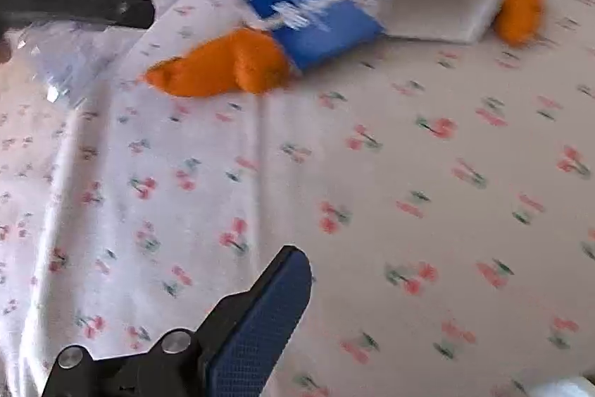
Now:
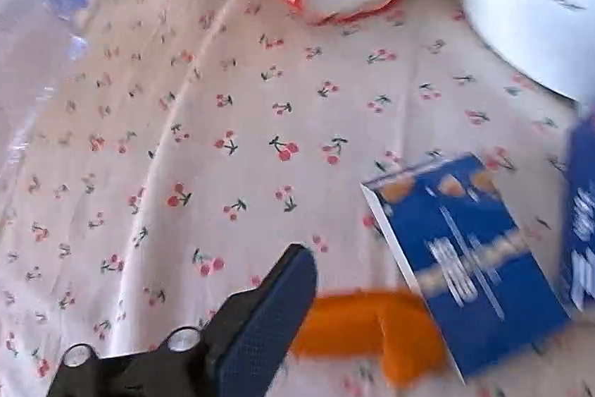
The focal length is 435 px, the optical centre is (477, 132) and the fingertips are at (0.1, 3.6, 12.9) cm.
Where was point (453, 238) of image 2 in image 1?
[290, 1]
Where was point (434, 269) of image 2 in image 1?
[276, 15]
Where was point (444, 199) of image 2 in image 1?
out of view
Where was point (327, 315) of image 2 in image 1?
[197, 57]
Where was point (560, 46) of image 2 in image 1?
out of view
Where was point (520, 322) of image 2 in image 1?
[344, 35]
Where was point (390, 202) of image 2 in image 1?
out of view
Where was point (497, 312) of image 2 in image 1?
[323, 29]
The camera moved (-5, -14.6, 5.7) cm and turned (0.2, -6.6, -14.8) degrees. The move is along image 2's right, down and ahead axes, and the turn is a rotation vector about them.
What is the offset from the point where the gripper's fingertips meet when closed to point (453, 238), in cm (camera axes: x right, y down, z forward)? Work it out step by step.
Match in image 1: (290, 1)
Lens distortion: too large to triangulate
Estimated depth ≈ 18.6 cm
Right of the camera = (x − centre x) × depth / focal length = (453 − 477) × 18.6 / 435 = -1.0 cm
Down from the camera = (y − centre y) × depth / focal length = (238 − 132) × 18.6 / 435 = 4.5 cm
From the fingertips = (right, down, depth) − fingertips = (-1.0, 4.5, 18.6) − (0.1, 3.6, 12.9) = (-1.1, 0.9, 5.7) cm
Would closing now pinch that exact spot? no
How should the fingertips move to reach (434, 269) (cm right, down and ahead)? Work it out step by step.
Match in image 1: (276, 15)
Lens distortion: too large to triangulate
Estimated depth ≈ 17.6 cm
Right of the camera ≈ -1.8 cm
Down from the camera ≈ 5.7 cm
From the fingertips = (right, down, depth) − fingertips = (-1.8, 5.7, 17.6) − (0.1, 3.6, 12.9) = (-1.9, 2.1, 4.7) cm
Would closing now pinch that exact spot? no
